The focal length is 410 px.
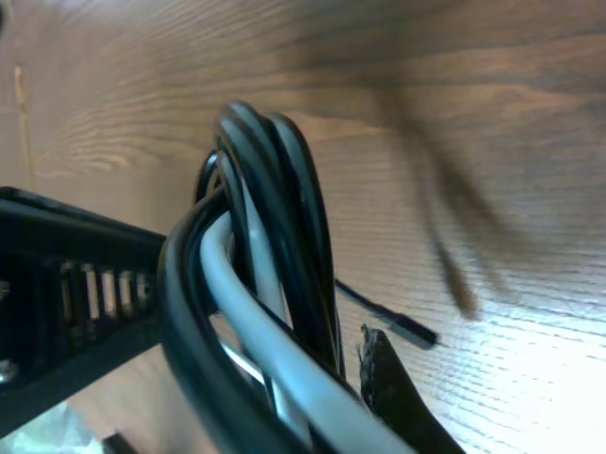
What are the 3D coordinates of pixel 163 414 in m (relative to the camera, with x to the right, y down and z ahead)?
(-0.160, 0.216, 0.484)

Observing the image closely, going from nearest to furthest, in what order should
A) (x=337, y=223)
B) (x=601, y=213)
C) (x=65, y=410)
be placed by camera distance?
1. (x=601, y=213)
2. (x=337, y=223)
3. (x=65, y=410)

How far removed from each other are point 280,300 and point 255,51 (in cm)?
23.9

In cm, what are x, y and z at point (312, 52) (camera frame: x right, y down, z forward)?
(0.6, -10.5, 24.5)

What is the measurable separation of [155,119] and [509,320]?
36.3 centimetres

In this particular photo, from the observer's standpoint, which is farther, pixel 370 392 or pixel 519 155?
pixel 519 155

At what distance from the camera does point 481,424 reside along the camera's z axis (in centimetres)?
19.0

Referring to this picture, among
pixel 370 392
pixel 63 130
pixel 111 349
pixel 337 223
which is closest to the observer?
pixel 370 392

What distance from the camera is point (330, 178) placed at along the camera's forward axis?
0.807 feet

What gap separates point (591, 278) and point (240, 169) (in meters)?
0.140

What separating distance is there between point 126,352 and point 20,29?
889 mm

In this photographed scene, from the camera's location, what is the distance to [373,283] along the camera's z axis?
230 millimetres

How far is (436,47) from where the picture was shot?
0.610 ft

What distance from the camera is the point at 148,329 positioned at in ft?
0.428

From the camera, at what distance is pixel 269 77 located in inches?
10.90

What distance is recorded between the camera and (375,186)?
0.726 feet

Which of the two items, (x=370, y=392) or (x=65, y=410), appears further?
(x=65, y=410)

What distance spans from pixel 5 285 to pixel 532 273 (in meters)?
0.180

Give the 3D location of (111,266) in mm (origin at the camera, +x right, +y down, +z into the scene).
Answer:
(-55, 12, 123)

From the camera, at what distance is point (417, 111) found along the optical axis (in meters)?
0.197

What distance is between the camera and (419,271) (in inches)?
8.13

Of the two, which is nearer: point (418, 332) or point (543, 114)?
point (543, 114)

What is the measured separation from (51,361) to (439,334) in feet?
0.535
